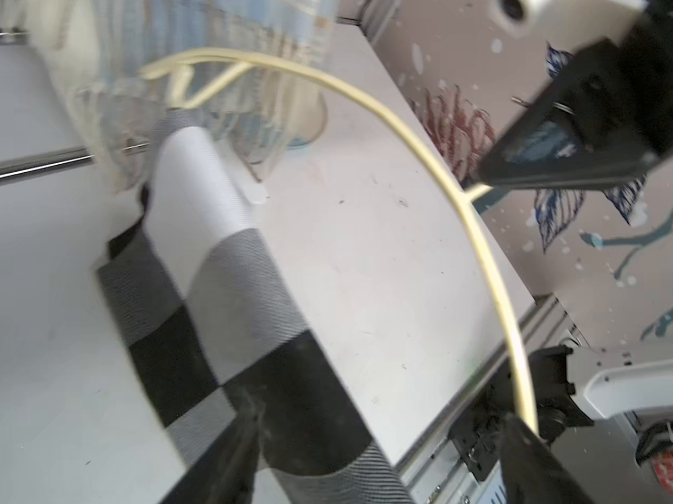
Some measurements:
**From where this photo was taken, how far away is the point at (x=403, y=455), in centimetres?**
Roughly 44.3 centimetres.

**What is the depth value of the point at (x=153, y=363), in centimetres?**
Depth: 32.7 centimetres.

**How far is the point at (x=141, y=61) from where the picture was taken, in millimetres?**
The point at (x=141, y=61) sits about 354 millimetres away.

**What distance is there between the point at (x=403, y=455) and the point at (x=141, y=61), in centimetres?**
About 48.8 centimetres.

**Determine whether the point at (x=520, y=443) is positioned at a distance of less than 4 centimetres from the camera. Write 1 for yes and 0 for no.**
0

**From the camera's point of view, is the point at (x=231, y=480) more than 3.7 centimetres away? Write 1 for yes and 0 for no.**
1

